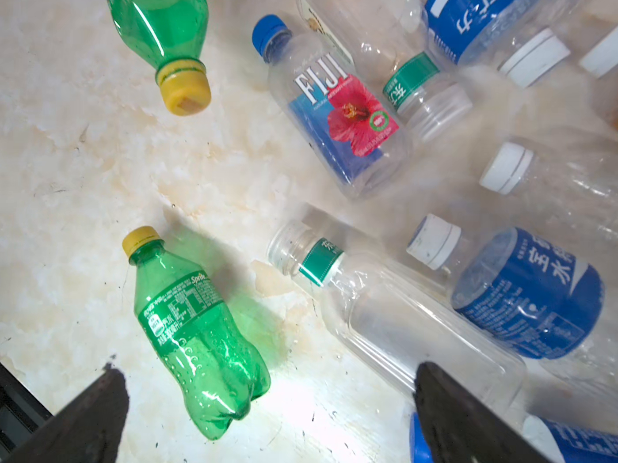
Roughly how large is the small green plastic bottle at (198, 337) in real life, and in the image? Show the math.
True size ≈ 15.8 cm
Edges: (140, 228), (242, 418)
Apparent size = √((242 - 140)² + (418 - 228)²) = 216 px
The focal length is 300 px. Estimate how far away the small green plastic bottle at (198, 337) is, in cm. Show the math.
Distance = focal length × true size / apparent size = 300 × 15.8 / 216 = 21.9 cm
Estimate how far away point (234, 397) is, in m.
0.205
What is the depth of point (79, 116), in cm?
34.1
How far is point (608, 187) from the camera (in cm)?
18.7
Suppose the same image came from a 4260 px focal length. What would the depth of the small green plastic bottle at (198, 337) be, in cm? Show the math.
Distance = focal length × true size / apparent size = 4260 × 15.8 / 216 = 311.6 cm
